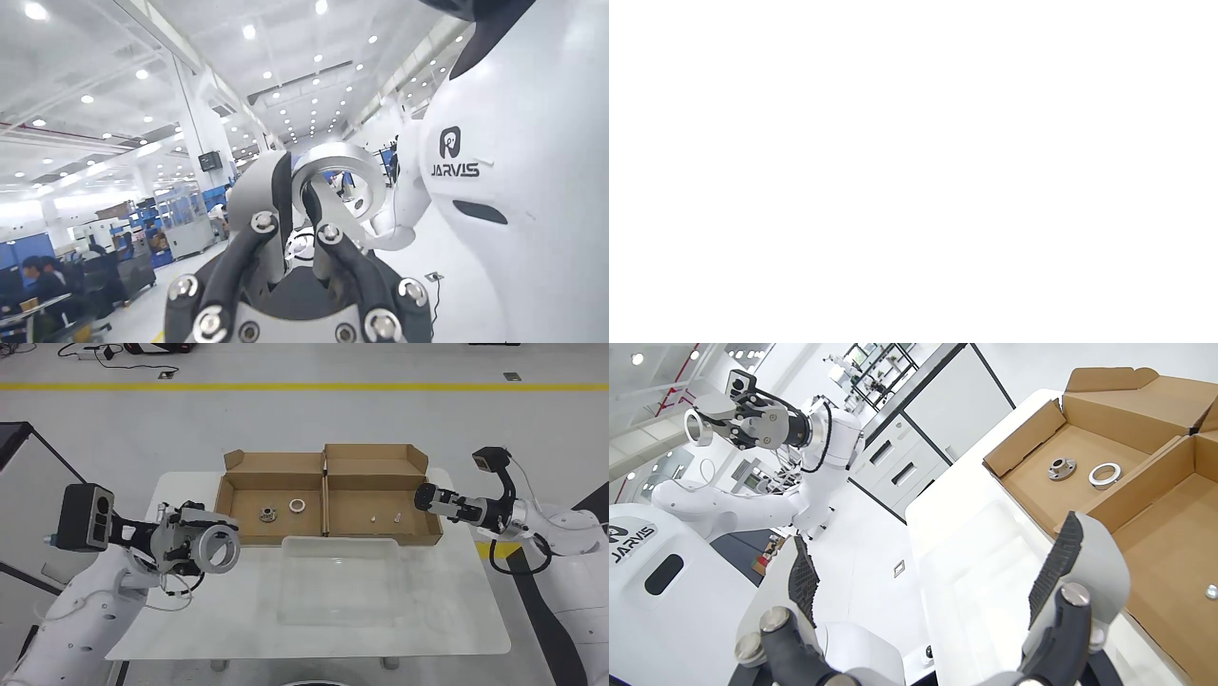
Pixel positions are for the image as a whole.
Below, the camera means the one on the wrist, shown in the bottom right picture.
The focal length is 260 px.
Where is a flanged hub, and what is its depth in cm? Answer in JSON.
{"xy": [1061, 469], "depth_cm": 50.4}
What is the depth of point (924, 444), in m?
1.080
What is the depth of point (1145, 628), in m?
0.258
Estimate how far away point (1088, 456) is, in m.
0.489
